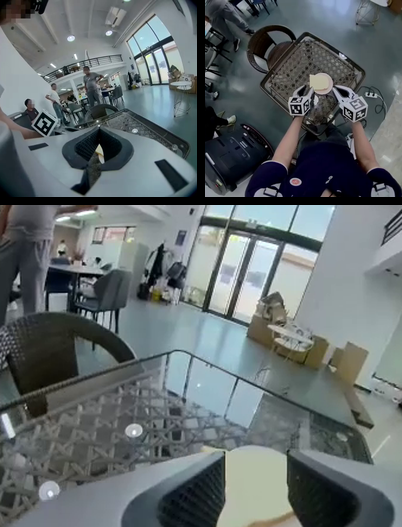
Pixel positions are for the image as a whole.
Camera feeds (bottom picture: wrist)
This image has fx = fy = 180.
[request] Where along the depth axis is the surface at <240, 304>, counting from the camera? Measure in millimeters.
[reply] around 4505 mm
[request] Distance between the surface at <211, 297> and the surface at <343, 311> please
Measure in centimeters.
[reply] around 344.3 cm
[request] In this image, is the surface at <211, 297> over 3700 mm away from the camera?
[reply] yes
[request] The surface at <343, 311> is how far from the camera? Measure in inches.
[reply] around 120.4 in
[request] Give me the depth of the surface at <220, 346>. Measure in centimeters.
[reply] around 302.1 cm
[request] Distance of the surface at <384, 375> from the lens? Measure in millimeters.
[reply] around 2793 mm
